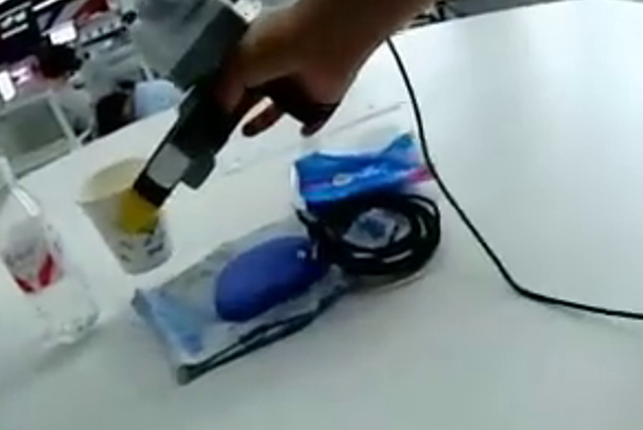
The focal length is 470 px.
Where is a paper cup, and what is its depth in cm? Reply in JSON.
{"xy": [144, 250], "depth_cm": 38.2}
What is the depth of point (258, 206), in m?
0.523
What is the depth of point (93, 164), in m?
0.909
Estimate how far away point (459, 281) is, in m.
0.333
